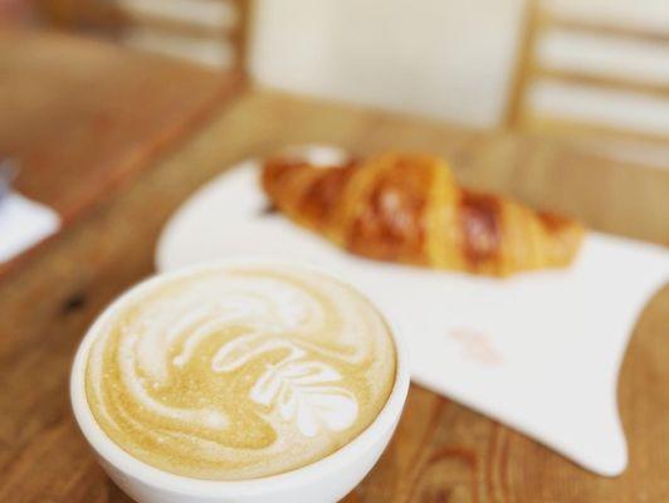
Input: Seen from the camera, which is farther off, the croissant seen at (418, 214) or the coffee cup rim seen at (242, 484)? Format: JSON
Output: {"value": "croissant"}
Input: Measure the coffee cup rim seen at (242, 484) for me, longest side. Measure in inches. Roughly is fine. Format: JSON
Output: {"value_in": 4}
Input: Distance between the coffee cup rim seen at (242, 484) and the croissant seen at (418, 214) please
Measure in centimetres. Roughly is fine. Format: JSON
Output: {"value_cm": 21}
